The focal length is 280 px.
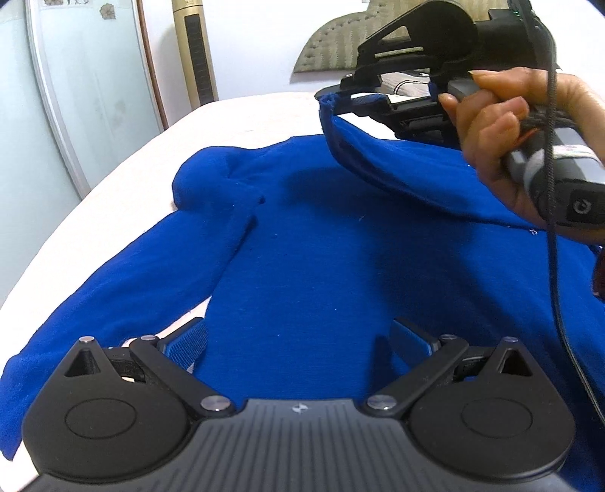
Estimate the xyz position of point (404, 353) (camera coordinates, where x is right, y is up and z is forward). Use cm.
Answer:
(4.7, -4.6, 11.3)

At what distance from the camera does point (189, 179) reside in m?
0.248

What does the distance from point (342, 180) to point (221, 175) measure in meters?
0.116

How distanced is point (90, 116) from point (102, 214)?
0.814 m

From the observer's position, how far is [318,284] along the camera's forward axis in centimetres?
17.8

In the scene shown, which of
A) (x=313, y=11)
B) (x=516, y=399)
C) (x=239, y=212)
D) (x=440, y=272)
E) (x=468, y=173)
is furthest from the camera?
(x=313, y=11)

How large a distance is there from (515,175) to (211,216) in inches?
8.55

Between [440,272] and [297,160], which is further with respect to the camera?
[297,160]

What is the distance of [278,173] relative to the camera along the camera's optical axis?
0.285m

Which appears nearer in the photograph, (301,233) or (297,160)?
(301,233)

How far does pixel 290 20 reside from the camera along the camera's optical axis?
102.6 cm

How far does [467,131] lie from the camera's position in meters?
0.130

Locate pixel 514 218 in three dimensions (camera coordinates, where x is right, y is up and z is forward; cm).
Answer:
(20.1, 2.9, 20.6)

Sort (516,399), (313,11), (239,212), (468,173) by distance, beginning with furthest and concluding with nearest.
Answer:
(313,11)
(468,173)
(239,212)
(516,399)

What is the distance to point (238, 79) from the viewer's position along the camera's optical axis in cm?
122.3

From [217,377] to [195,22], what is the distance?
126.8 cm

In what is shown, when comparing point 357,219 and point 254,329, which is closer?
point 254,329

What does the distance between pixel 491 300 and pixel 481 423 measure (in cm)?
14.3

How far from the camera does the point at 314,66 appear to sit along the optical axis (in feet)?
3.844

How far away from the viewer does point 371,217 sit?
0.741 feet

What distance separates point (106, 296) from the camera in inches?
7.09

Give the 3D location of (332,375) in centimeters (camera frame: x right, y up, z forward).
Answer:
(1.7, -6.3, 13.2)

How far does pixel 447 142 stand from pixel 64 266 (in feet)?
1.288
